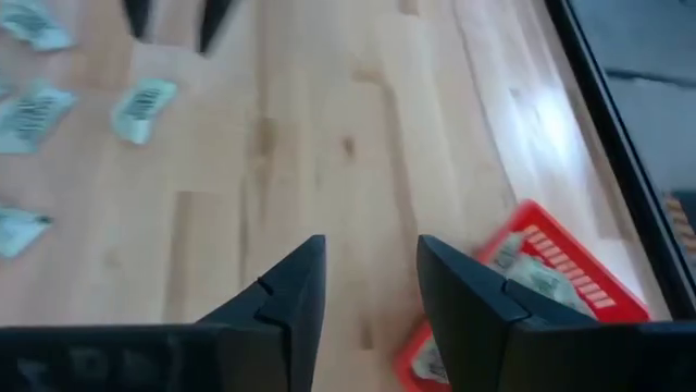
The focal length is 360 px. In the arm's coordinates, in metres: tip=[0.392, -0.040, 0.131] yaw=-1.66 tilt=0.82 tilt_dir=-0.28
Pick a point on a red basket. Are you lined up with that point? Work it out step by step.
Red basket: pixel (551, 244)
Where the gripper would land if lowered straight down: (320, 312)
Offset right in the image: about 0.158 m
Offset up in the image: about 0.044 m
Image right, in the arm's axes = (cos(yaw), sin(yaw)) = (cos(-1.66), sin(-1.66)) = (-0.089, -0.996)
Image up, in the arm's axes = (-sin(yaw), cos(yaw)) = (0.996, -0.089)
Move = offset right * image right + offset up * image up = 0.158 * (-0.089, -0.996) + 0.044 * (0.996, -0.089) = (0.030, -0.161) m
Target = tip + move = (0.392, -0.040) + (0.030, -0.161) = (0.422, -0.201) m
Distance to move = sqrt(0.030^2 + (-0.161)^2) = 0.164 m
Lined up (within 0.02 m)? 0.164 >= 0.02, so no
